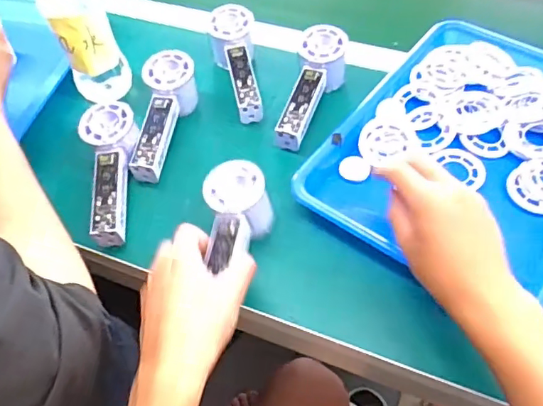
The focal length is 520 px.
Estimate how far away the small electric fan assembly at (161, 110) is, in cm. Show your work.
Opposite edges: (174, 49), (156, 183)
Real size ≈ 14.9 cm
Size in the image = √((174 - 156)² + (183 - 49)²) = 135 px
Distance = focal length · real size / size in the image = 520 · 14.9 / 135 = 57.4 cm
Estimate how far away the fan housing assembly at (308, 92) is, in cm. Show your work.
Opposite edges: (332, 25), (295, 152)
Real size ≈ 14.8 cm
Size in the image = √((332 - 295)² + (152 - 25)²) = 132 px
Distance = focal length · real size / size in the image = 520 · 14.8 / 132 = 58.3 cm
